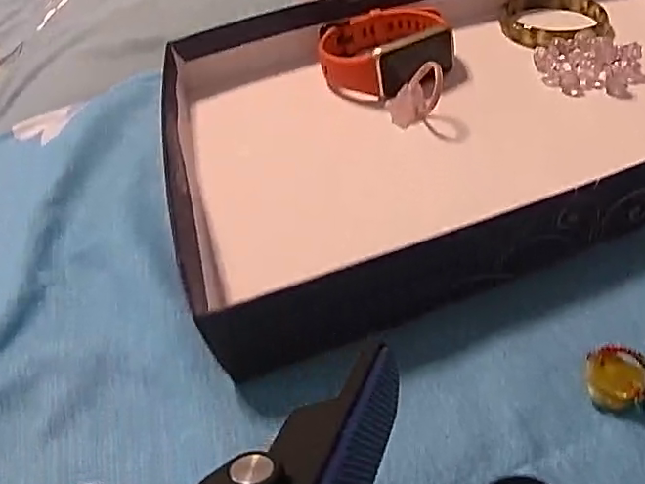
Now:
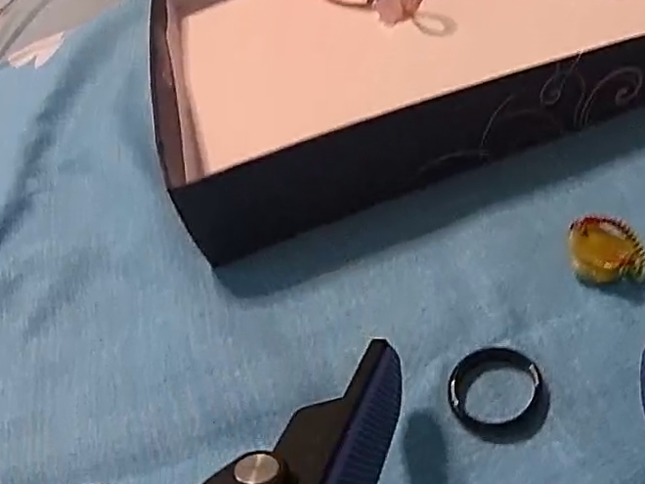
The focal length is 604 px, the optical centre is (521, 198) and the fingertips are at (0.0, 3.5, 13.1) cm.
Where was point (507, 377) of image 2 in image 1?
out of view
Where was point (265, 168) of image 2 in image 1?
[289, 297]
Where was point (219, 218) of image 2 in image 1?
[241, 340]
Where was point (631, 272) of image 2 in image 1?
out of view
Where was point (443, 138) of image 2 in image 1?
[463, 261]
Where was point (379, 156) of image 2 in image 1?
[400, 280]
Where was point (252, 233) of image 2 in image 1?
[274, 351]
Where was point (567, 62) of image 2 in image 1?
[584, 188]
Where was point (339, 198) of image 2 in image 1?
[361, 322]
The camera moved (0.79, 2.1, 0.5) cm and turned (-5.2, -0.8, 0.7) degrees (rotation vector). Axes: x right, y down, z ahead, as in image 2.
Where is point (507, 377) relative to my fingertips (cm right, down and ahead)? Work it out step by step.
In image 1: out of view, so can't triangulate
Depth by eye ≈ 13.9 cm
Right of the camera ≈ -0.3 cm
Down from the camera ≈ 4.3 cm
Offset = (right, down, depth) − fingertips = (-0.3, 4.3, 13.9) − (0.0, 3.5, 13.1) = (-0.3, 0.8, 0.8) cm
Would closing now pinch that exact spot? maybe
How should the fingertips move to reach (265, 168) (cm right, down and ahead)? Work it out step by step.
In image 1: (289, 297)
Lens distortion: too large to triangulate
Depth by eye ≈ 14.6 cm
Right of the camera ≈ -6.6 cm
Down from the camera ≈ -0.8 cm
Offset = (right, down, depth) − fingertips = (-6.6, -0.8, 14.6) − (0.0, 3.5, 13.1) = (-6.6, -4.3, 1.5) cm
Would closing now pinch that exact spot? no
